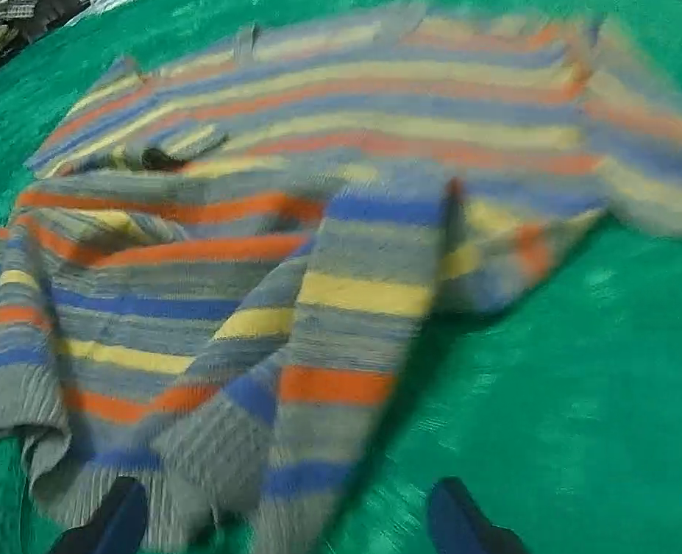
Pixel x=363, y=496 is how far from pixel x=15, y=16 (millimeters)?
2536 millimeters
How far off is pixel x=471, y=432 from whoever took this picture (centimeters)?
13 centimeters
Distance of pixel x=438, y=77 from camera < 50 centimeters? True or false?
True
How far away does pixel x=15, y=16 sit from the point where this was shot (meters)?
1.53 meters
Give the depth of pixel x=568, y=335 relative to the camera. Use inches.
6 inches
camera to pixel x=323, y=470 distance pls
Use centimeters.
12 centimeters
